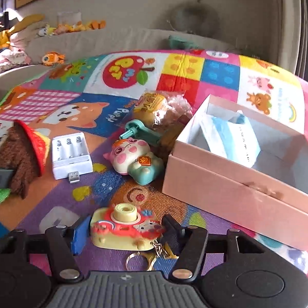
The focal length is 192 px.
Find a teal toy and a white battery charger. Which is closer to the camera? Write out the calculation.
Teal toy: pixel (141, 129), depth: about 27.1 cm
White battery charger: pixel (70, 156), depth: about 22.9 cm
Compare the depths: 22.9 < 27.1
Closer: white battery charger
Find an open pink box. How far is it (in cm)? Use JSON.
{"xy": [246, 176], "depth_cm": 13.9}
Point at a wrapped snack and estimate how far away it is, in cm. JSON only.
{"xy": [154, 104], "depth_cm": 28.4}
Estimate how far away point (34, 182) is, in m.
0.21
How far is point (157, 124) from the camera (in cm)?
28.1
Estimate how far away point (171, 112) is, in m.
0.29
